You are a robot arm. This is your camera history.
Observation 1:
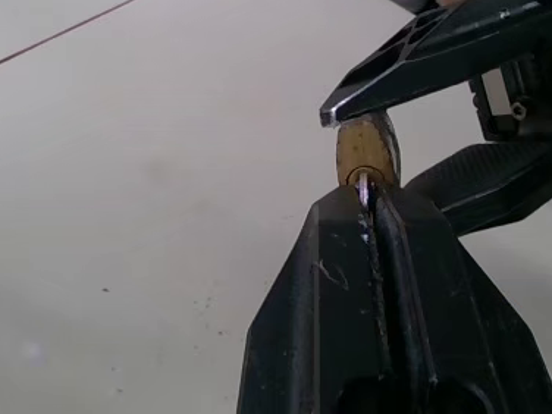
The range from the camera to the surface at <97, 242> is 22.6 cm.
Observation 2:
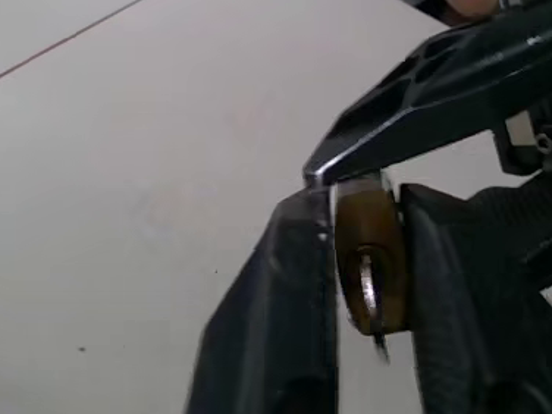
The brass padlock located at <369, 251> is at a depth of 8.9 cm.
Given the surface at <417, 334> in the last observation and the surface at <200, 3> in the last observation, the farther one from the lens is the surface at <200, 3> in the last observation.
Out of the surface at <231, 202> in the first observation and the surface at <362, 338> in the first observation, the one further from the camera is the surface at <231, 202> in the first observation.
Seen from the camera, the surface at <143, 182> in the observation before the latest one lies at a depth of 26.0 cm.
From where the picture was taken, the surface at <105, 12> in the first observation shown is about 35.7 cm away.
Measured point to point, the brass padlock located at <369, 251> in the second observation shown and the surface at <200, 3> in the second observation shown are 36.4 cm apart.
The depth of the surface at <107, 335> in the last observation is 20.1 cm.
